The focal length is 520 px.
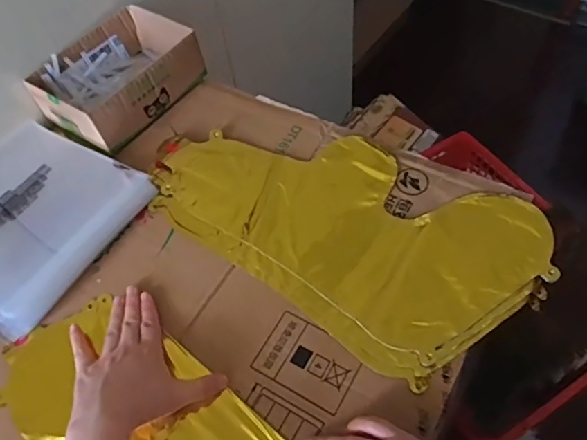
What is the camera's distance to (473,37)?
6.111ft

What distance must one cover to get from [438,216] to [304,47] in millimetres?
1061

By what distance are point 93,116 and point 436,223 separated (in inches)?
16.02

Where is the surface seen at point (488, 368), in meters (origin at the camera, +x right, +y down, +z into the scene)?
(0.274, 0.209, 0.730)

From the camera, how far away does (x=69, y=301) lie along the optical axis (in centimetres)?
54.8

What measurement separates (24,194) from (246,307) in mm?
305

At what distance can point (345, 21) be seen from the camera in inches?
55.39

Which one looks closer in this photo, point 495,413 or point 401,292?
point 401,292

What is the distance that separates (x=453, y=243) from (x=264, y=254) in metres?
0.20

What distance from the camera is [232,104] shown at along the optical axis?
2.243ft

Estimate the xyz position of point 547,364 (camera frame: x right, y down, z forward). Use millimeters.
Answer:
(358, 204, 731)

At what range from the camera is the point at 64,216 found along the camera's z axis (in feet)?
1.95

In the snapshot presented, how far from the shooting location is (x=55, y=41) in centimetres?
72.0

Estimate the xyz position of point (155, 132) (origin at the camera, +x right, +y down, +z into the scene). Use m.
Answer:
(-0.177, -0.112, 0.674)

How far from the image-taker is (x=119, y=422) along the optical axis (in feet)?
1.35

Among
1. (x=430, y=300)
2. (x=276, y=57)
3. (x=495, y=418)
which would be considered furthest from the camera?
(x=276, y=57)

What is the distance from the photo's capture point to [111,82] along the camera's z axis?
687 mm

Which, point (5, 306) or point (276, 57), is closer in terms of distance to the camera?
point (5, 306)

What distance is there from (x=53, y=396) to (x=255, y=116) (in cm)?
38.8

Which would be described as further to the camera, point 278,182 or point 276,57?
point 276,57

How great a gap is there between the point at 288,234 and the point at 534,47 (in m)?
1.55

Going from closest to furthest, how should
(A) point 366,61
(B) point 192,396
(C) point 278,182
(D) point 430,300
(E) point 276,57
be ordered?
(B) point 192,396 < (D) point 430,300 < (C) point 278,182 < (E) point 276,57 < (A) point 366,61

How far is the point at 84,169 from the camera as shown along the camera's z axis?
0.63 metres
